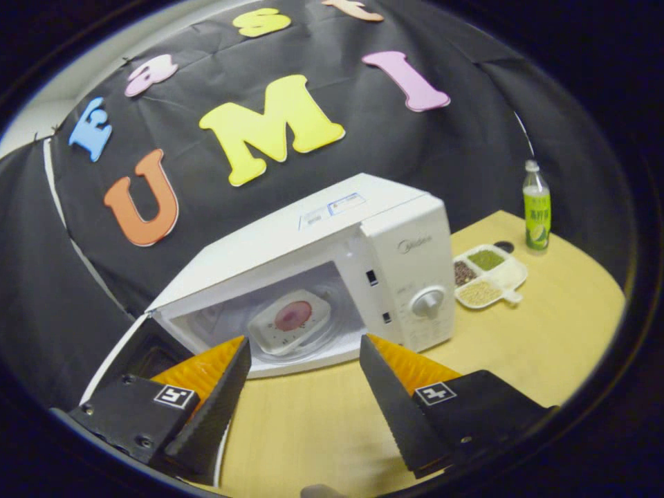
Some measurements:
Estimate the camera's range to the spot at (330,250). Answer in inches. -> 8.8 inches
How far away from the viewer does the spot at (236,381) sit in inches? -> 3.7 inches
In this picture, how far from the camera is the spot at (293,261) in inches? -> 8.9 inches
